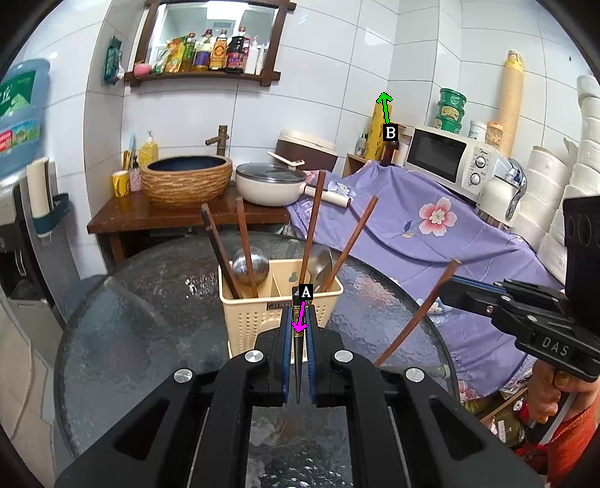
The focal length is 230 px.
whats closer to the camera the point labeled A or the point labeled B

point labeled A

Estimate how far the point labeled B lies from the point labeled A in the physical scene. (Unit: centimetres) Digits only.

156

